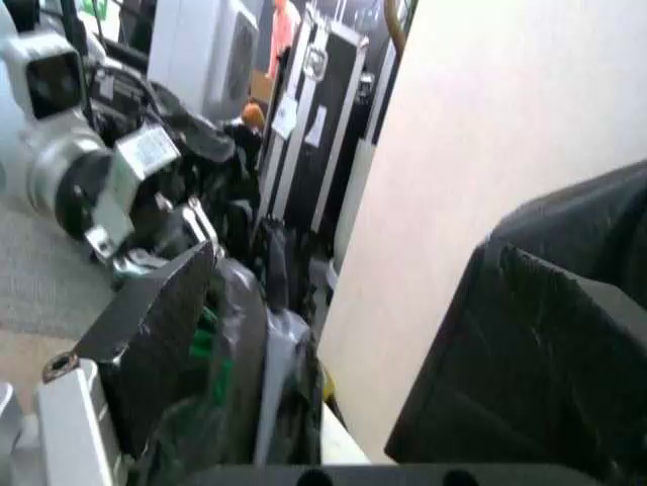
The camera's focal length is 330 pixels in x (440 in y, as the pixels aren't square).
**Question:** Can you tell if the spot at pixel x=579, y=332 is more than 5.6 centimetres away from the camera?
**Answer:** yes

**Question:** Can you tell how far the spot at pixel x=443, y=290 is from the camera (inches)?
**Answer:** 20.3 inches

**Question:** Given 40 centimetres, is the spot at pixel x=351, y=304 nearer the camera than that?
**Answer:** no

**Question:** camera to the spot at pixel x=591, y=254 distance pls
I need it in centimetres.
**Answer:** 27.6 centimetres

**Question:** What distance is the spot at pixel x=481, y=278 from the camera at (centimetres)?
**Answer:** 32.1 centimetres

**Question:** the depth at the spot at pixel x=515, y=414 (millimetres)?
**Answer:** 306 millimetres

